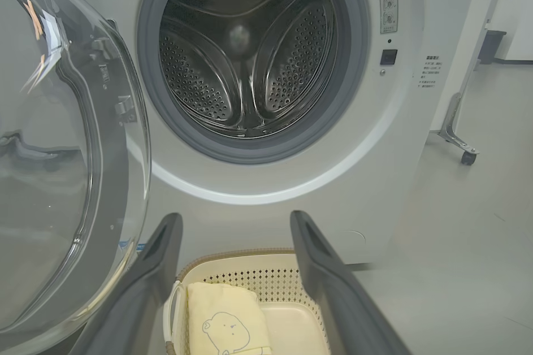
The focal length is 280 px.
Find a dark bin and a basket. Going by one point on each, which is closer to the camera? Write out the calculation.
Dark bin: pixel (486, 58), depth ≈ 244.2 cm
Basket: pixel (260, 270), depth ≈ 53.2 cm
Comparison: 53.2 < 244.2
Closer: basket
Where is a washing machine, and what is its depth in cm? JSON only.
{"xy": [292, 61], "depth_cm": 65.3}
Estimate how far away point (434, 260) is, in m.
0.657
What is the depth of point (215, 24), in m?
0.678
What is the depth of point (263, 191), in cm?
50.9
